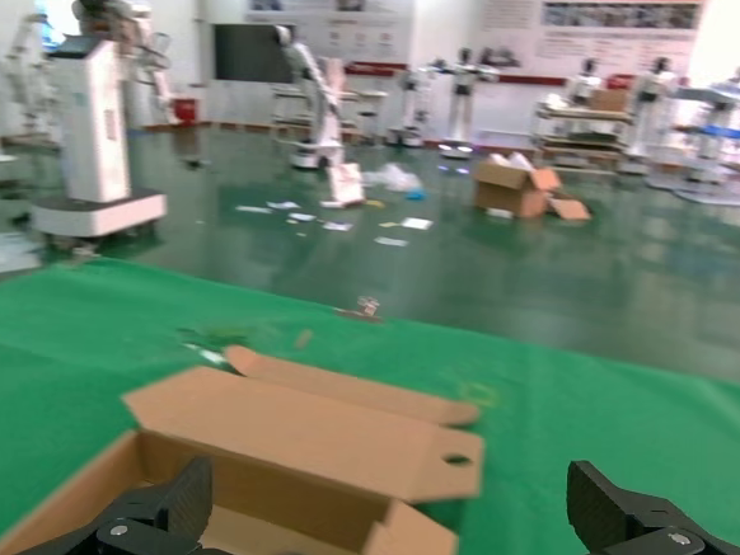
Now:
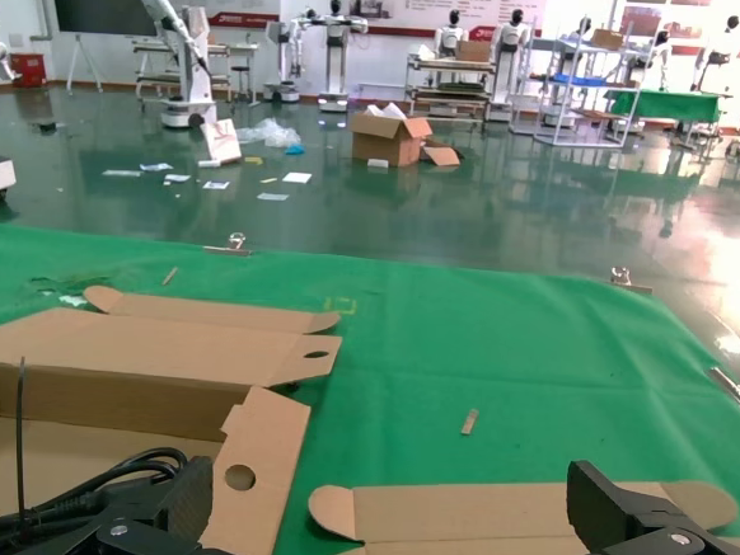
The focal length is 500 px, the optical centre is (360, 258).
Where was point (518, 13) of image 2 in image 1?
[661, 61]
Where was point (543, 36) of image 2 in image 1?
[690, 84]
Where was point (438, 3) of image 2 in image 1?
[571, 51]
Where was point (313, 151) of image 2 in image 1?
[433, 197]
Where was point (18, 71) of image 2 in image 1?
[178, 115]
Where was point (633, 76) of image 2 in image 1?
out of view
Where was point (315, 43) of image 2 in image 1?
[442, 91]
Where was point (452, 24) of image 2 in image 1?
[585, 73]
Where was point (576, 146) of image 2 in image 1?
[726, 205]
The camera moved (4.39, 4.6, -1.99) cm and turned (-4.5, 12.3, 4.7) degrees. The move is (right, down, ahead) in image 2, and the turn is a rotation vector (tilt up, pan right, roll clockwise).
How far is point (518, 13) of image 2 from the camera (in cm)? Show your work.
Match in image 1: (661, 61)
Lens distortion: small
Without the rotation = (661, 61) rotated by (4.5, -12.3, -4.7) degrees = (520, 17)
Disparity in y = 17 − 13 = 4 px, too small to triangulate
Estimated depth ≈ 520.1 cm
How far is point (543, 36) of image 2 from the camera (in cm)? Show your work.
Match in image 1: (690, 84)
Lens distortion: small
Without the rotation = (690, 84) rotated by (4.5, -12.3, -4.7) degrees = (546, 39)
Disparity in x = 546 − 543 = 3 px, too small to triangulate
Estimated depth ≈ 520.3 cm
